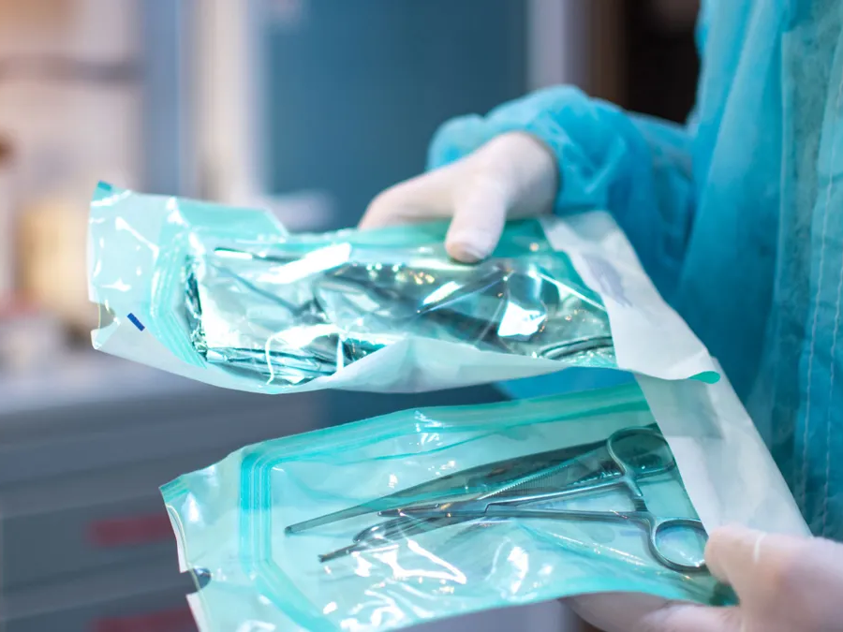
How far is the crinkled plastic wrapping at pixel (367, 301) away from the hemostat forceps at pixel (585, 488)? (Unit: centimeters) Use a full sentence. Between the crinkled plastic wrapping at pixel (367, 301) and the hemostat forceps at pixel (585, 488), the distance is 12.6 centimetres.
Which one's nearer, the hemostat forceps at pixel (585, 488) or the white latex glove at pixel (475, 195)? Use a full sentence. Checking the hemostat forceps at pixel (585, 488) against the white latex glove at pixel (475, 195), the one with less depth is the hemostat forceps.
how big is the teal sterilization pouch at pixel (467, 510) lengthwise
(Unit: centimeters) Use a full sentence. The longest measurement of the teal sterilization pouch at pixel (467, 510) is around 23.5 centimetres.
